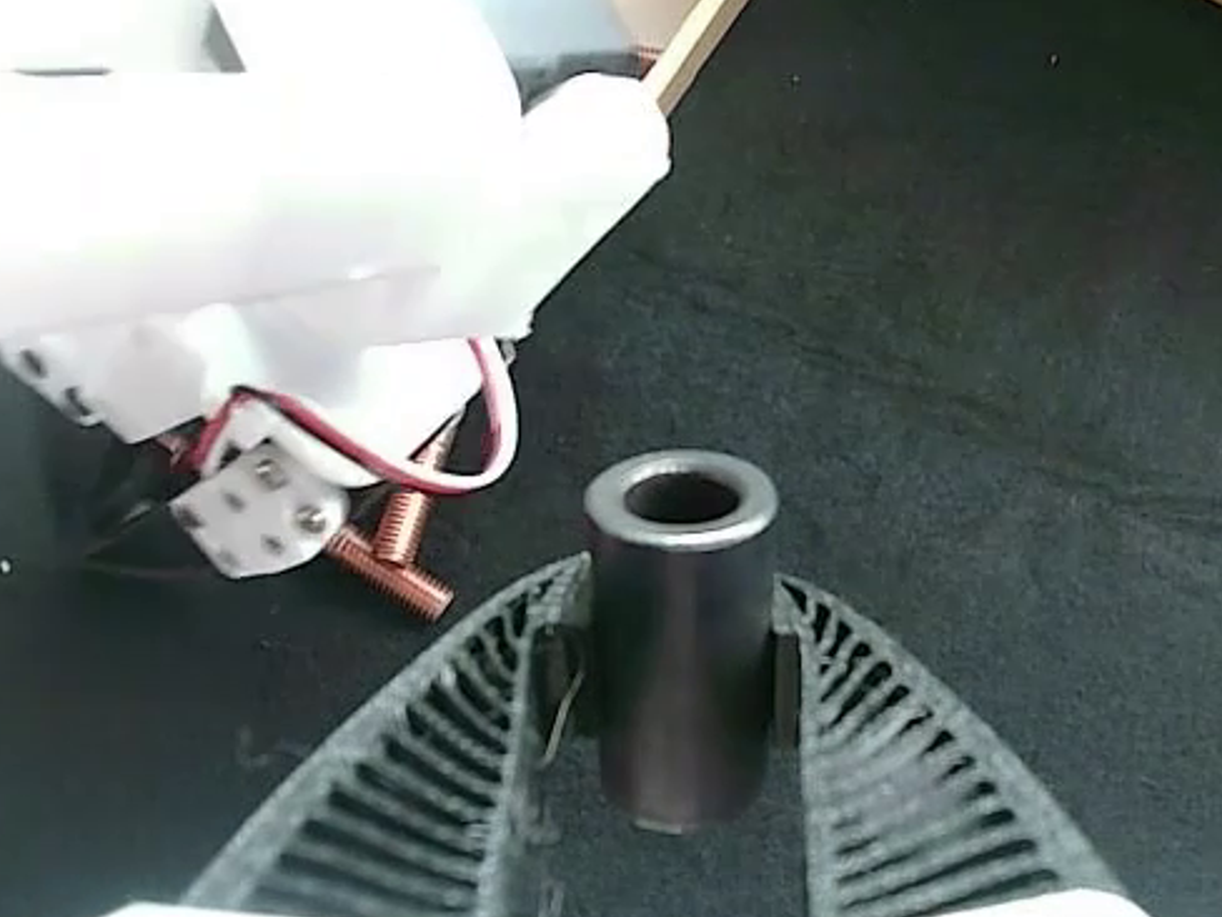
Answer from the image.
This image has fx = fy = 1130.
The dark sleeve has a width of 20 millimetres.
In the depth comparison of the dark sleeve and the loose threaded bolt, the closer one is the dark sleeve.
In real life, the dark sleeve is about 43 millimetres long.
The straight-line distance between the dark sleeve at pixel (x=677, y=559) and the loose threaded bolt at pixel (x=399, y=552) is 187 millimetres.
